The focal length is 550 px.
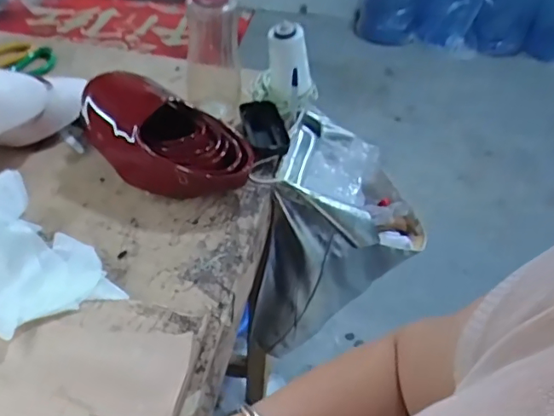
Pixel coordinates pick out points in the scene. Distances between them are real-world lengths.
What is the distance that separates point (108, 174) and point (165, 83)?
0.23m

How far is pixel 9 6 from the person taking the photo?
2539 millimetres

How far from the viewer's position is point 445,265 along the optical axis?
4.742 feet

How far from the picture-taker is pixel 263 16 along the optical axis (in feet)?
8.45

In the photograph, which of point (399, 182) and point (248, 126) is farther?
point (399, 182)

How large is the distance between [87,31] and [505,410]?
107.00 inches

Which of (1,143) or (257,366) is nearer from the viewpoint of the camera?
(1,143)

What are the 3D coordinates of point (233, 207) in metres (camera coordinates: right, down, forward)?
(-0.049, 0.000, 0.629)

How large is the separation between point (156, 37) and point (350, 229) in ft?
6.88

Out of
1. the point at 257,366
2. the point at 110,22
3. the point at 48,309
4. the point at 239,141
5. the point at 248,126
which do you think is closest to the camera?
the point at 48,309

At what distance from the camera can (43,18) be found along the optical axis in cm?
257.9

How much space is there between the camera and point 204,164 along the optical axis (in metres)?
0.60

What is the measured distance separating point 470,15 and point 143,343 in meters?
1.96

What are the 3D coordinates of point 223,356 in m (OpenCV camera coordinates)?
(-0.050, 0.140, 0.516)

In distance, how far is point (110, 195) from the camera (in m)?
0.63

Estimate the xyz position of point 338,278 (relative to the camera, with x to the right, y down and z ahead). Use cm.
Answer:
(8.7, 9.9, 77.3)

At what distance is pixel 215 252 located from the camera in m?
0.58

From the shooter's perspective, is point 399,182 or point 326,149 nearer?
point 326,149

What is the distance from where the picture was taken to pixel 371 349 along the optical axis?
16.93 inches

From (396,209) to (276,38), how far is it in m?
0.28

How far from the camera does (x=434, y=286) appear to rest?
142.9 cm

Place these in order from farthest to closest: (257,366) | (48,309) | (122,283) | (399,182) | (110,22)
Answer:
(110,22)
(399,182)
(257,366)
(122,283)
(48,309)

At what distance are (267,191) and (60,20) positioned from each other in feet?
7.60
